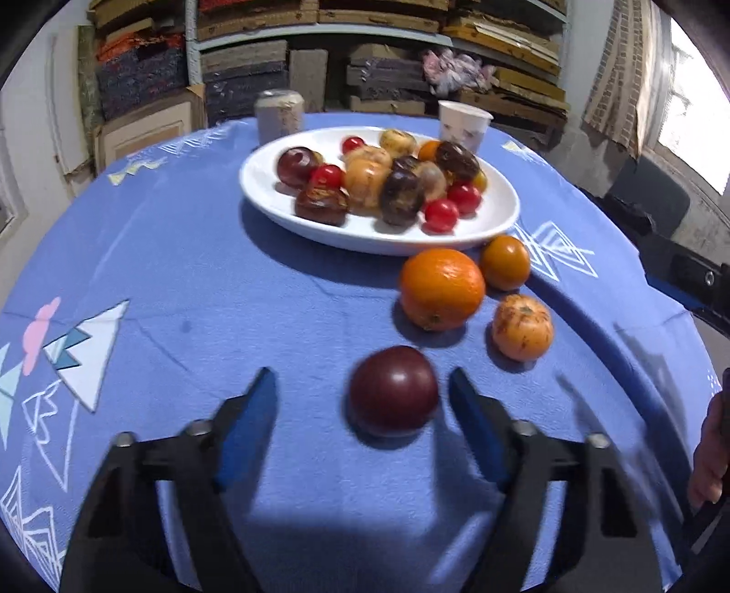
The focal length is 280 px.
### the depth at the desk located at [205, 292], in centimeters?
around 16.6 centimeters

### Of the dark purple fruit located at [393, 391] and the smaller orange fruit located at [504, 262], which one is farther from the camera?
the smaller orange fruit

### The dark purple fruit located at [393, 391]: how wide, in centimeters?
around 3.6 centimeters

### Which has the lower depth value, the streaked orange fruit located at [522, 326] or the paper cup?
the streaked orange fruit

